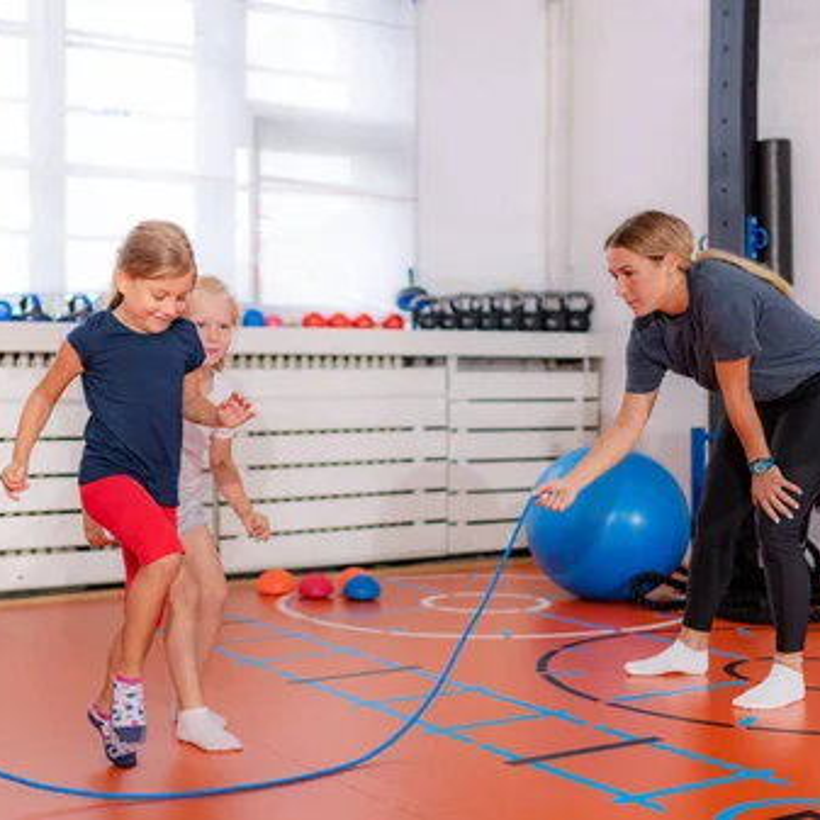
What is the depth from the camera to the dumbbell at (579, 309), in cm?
605.7
